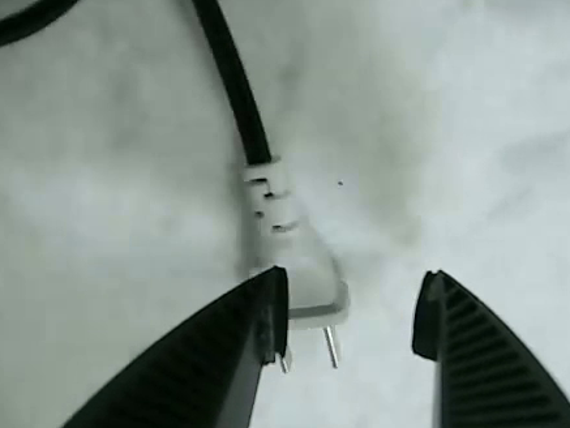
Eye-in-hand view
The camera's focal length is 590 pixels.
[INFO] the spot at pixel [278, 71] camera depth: 12 centimetres.
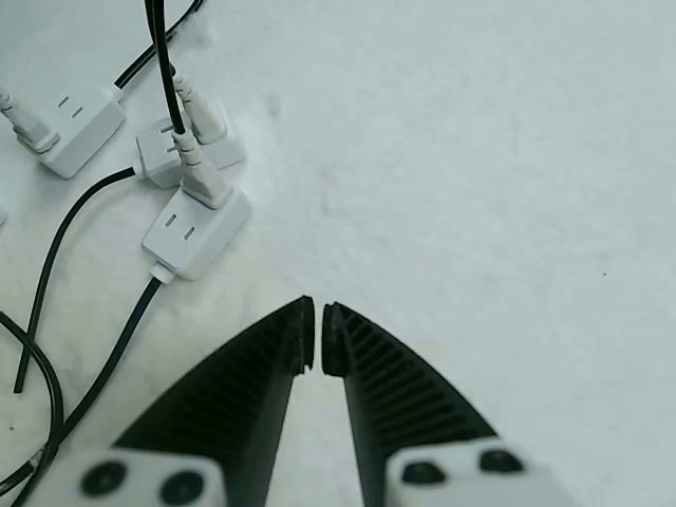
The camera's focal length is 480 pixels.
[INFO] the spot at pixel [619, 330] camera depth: 20 centimetres.
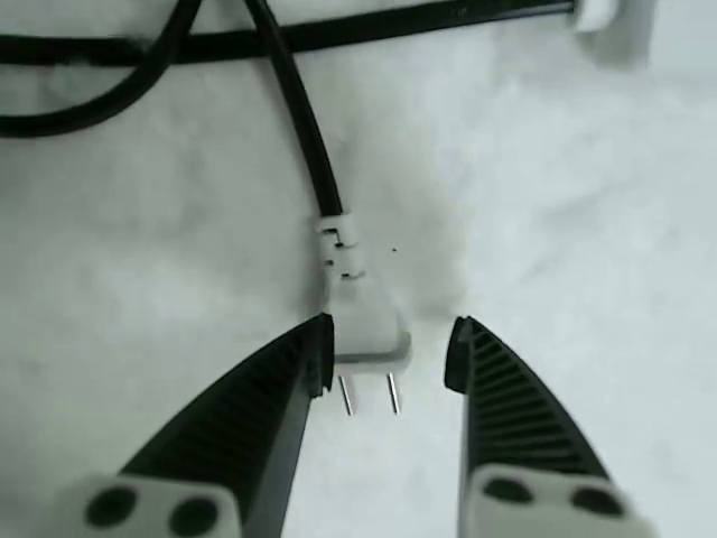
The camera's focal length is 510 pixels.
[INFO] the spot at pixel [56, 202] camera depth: 12 centimetres.
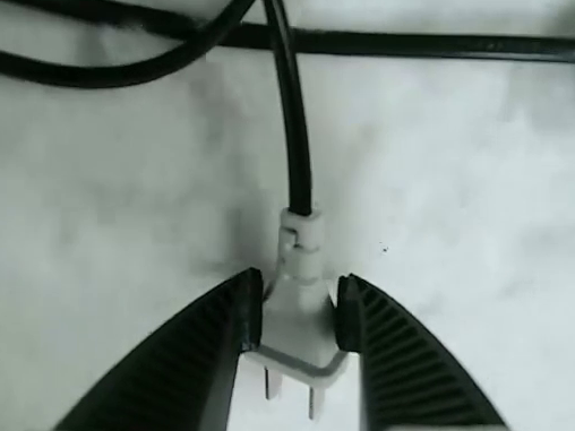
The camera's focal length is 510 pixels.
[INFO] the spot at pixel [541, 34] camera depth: 11 centimetres.
